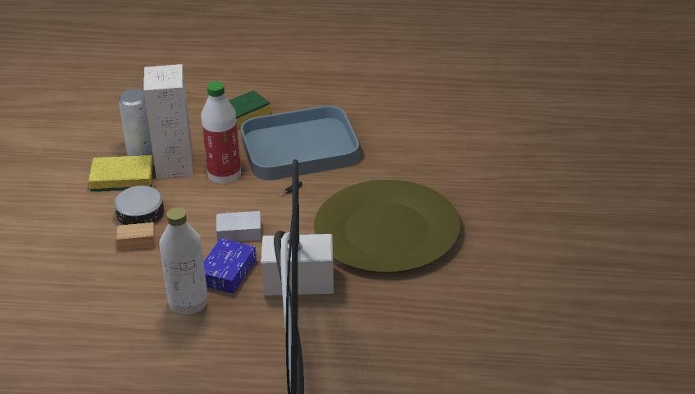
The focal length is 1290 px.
Input: Distance of the spot at pixel (229, 228) from camera < 1.1m? (Y/N)
Output: N
Input: What's the depth of the block at pixel (136, 236) in this frame, in m? Round it. Reply in plain English.
Output: Its depth is about 2.2m.
Input: please estimate depth for the sponge at pixel (249, 107)
Use m. Round it. Reply in plain English.
Output: Close to 2.5m.
Input: The plate at pixel (388, 225) is how far from the camera, in m? Round it. Reply in plain English.
Output: Somewhere near 2.3m.
Input: In the actual world, the bottle at pixel (183, 264) is how far from the plate at pixel (388, 225), in m? Round it. Reply in plain English.
Output: About 0.4m, straight-line.
Input: Using depth, how far is the block at pixel (136, 236) from the sponge at pixel (249, 107), in m? Round it. Reply in plain English.
Output: Roughly 0.4m in a straight line.
Input: Could you check if the bottle at pixel (183, 264) is closer to the camera than 4m? (Y/N)
Output: Y
